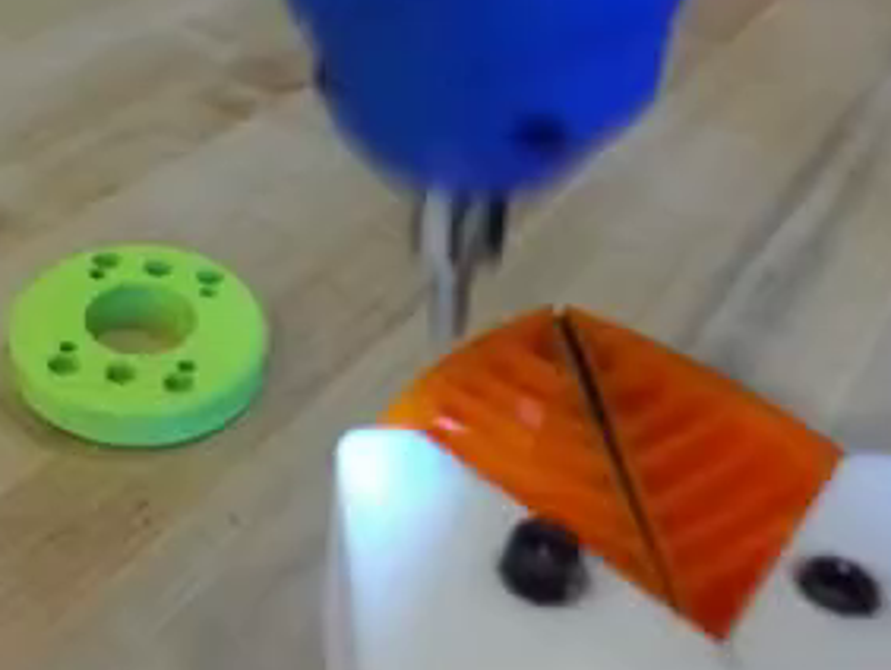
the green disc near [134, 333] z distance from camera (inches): 16.4
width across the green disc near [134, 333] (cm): 8.6
